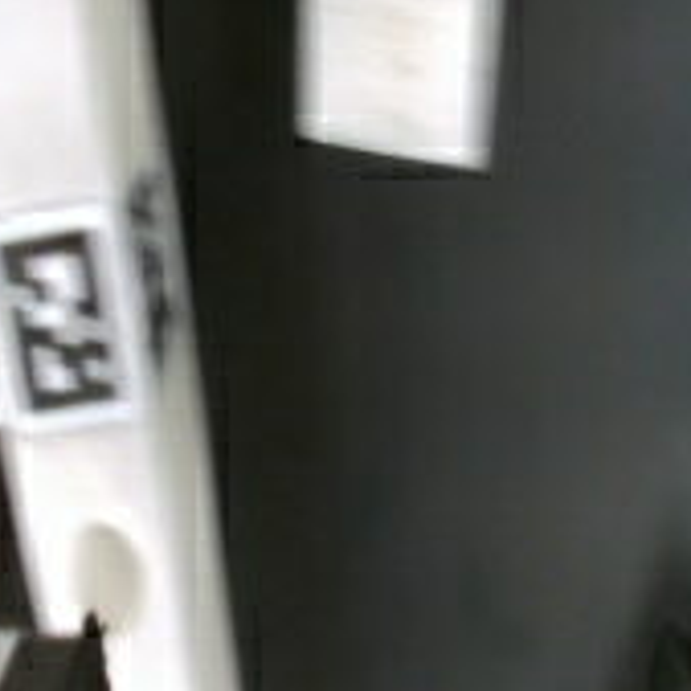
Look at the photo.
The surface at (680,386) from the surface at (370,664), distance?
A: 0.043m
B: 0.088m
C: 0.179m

B: 0.088m

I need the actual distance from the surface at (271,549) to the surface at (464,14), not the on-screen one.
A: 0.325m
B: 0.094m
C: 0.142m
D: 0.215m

B: 0.094m

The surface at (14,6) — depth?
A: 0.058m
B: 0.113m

B: 0.113m

